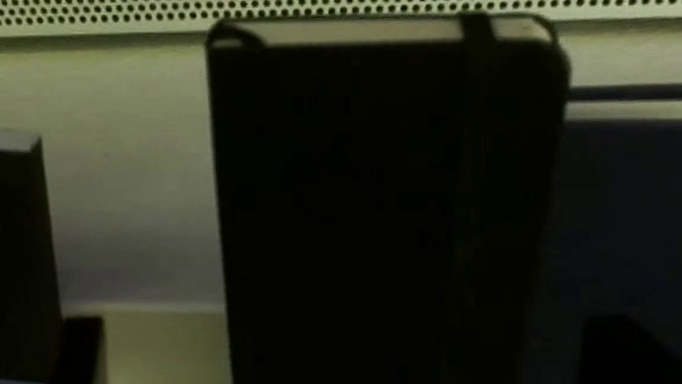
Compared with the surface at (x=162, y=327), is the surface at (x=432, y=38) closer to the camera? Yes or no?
Yes
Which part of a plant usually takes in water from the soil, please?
The roots
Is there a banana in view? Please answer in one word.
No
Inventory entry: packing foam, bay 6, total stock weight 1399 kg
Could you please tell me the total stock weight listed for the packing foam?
The listed total stock weight is 1399 kg.
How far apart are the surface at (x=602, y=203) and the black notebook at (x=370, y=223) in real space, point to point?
Around 5.3 cm
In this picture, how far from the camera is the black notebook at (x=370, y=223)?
Around 18.9 cm
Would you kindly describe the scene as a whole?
A dark notebook with an elastic band and rounded corners stands upright in the middle of a dim, slightly blurry view. Behind it is a pale surface, with a strip full of small round holes along the top. Other dark shapes are visible at the left and right edges.
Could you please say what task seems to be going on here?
Possibly picking up or placing a notebook
